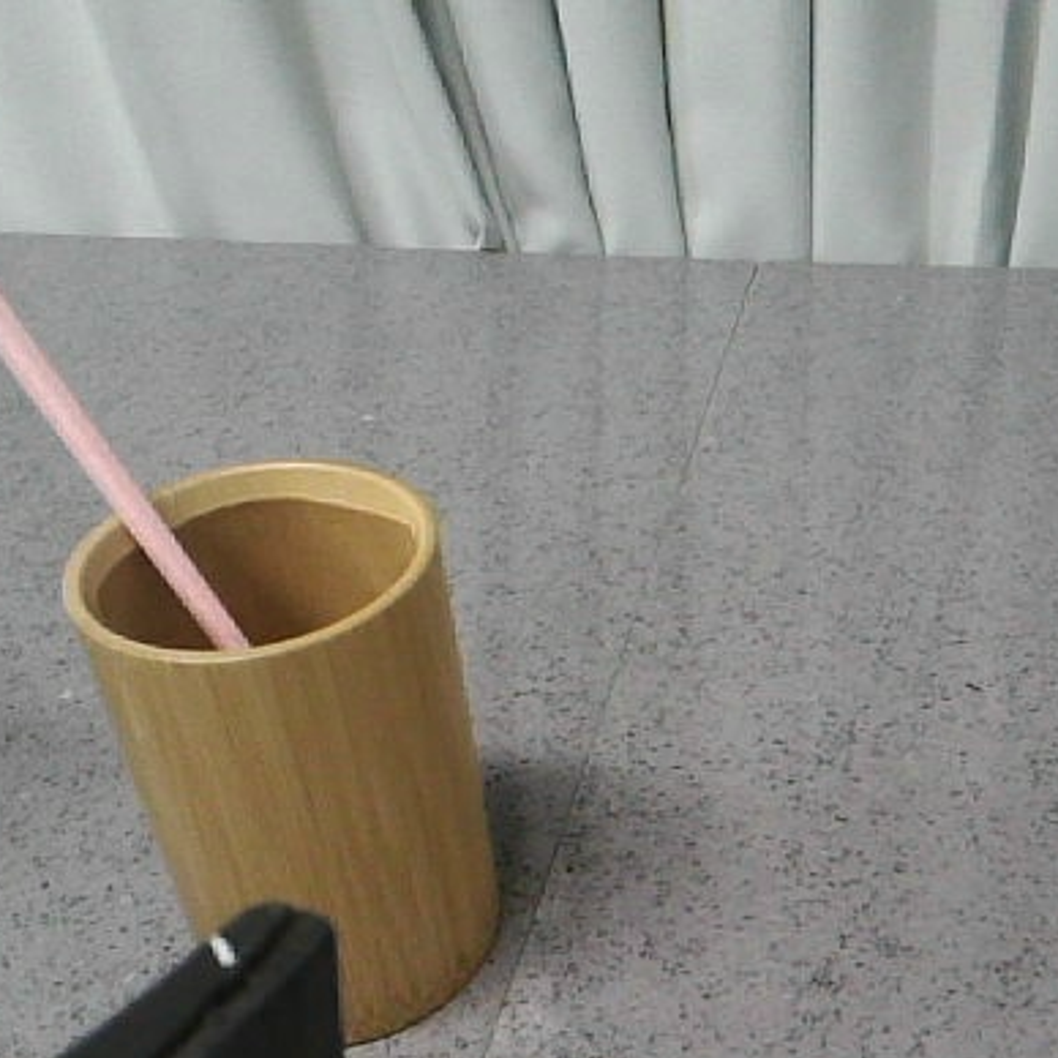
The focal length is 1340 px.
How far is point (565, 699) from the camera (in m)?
0.46
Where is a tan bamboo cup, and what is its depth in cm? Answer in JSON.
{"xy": [304, 764], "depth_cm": 29.8}
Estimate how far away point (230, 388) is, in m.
0.66
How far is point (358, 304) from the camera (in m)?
0.73
